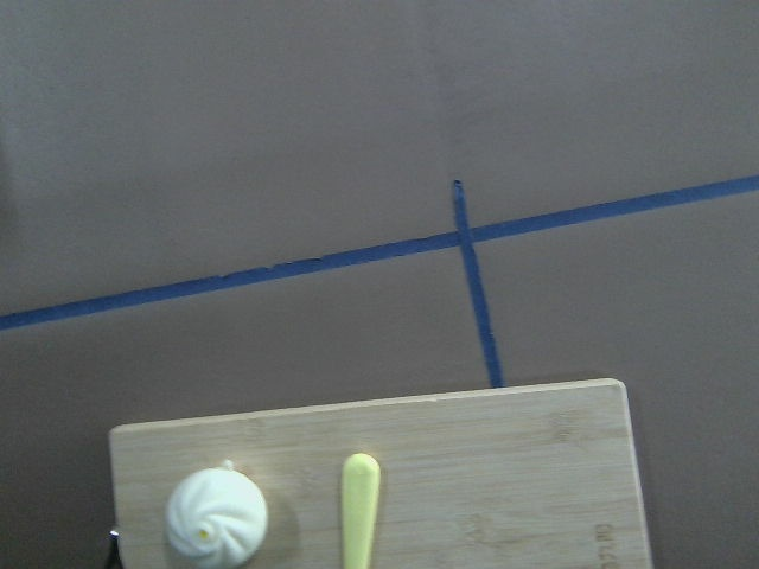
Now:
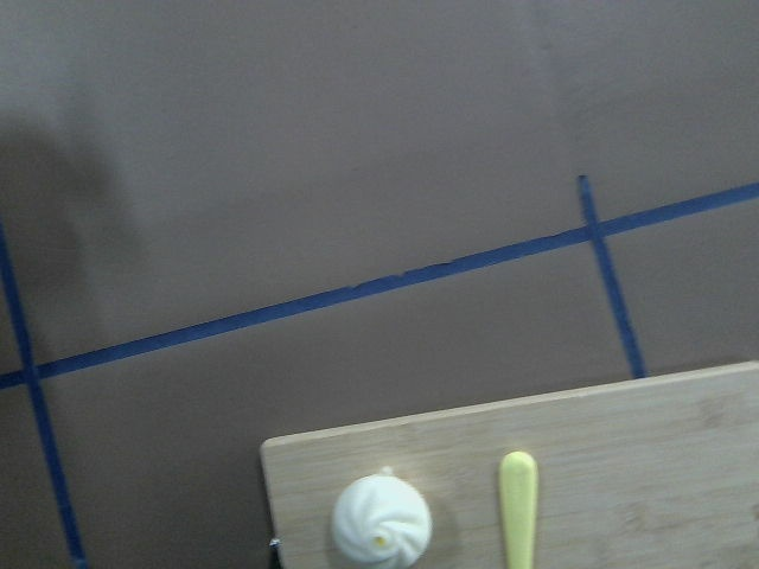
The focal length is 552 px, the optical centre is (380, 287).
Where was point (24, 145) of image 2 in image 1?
out of view
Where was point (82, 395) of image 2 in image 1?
out of view
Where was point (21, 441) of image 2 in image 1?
out of view
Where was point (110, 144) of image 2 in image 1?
out of view
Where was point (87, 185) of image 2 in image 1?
out of view
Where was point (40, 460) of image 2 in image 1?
out of view
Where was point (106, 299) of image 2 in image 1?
out of view
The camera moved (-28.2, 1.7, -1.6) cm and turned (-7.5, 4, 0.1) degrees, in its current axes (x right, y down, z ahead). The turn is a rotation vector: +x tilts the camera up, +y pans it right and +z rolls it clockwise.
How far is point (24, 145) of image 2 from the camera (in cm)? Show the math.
Same point in image 1: out of view, so can't triangulate
Depth by eye ~ 37.0 cm
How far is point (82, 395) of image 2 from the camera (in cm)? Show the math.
Same point in image 1: out of view, so can't triangulate
Depth by eye ~ 37.6 cm
